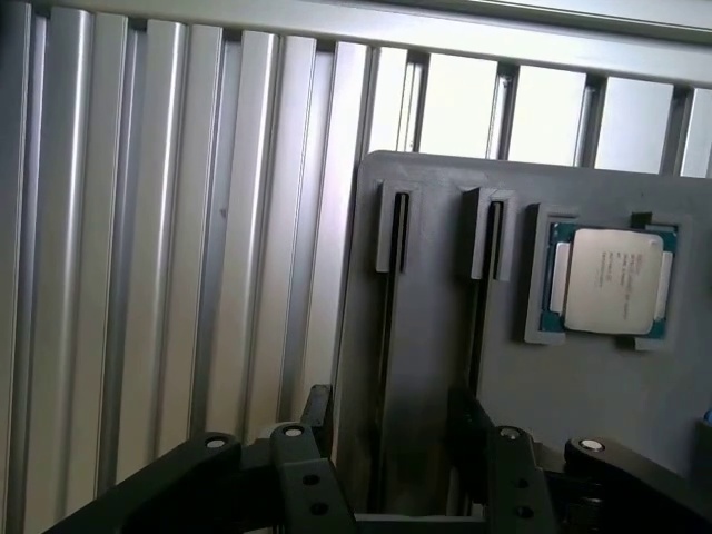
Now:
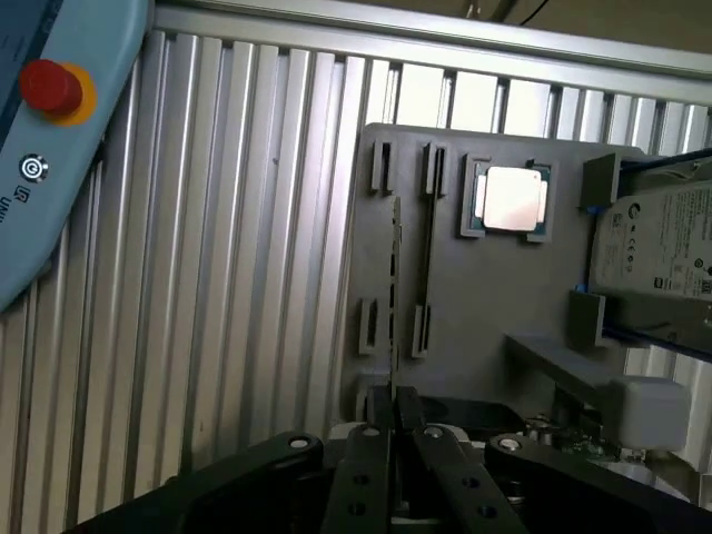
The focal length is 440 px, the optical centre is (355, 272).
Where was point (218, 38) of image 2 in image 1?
[122, 14]
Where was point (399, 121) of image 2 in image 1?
[424, 147]
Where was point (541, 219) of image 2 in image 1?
[659, 315]
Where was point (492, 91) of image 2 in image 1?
[577, 97]
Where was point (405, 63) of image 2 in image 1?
[434, 53]
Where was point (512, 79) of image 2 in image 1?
[610, 76]
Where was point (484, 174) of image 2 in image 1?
[567, 240]
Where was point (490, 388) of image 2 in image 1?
out of view
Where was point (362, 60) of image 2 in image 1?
[362, 48]
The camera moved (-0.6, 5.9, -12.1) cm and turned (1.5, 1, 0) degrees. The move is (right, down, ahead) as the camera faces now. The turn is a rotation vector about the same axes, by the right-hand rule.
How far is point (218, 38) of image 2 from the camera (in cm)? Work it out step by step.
Match in image 1: (122, 14)
Lens distortion: small
Corrected for the turn = (122, 14) rotated by (-1.5, -1, 0) degrees = (116, 27)
Shift in x = 116 - 218 = -102 px
Pixels from centre = 116 - 355 = -239 px
Depth = (focal length * move right - pixels from centre * move ahead) / shift = (440 * (-0.6) - (-239) * (-12.1)) / (-102) = (-264 - 2891.9) / (-102) = -3155.9 / (-102) = 30.9 cm
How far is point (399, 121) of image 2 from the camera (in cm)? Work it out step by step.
Match in image 1: (424, 147)
Lens distortion: small
Corrected for the turn = (424, 147) rotated by (-1.5, -1, 0) degrees = (416, 160)
Shift in y = 160 - 121 = 39 px
Pixels from centre = 160 - 272 = -112 px
Depth = (focal length * move down - pixels from centre * move ahead) / shift = (440 * 5.9 - (-112) * (-12.1)) / 39 = (2596 - 1355.2) / 39 = 1240.8 / 39 = 31.8 cm
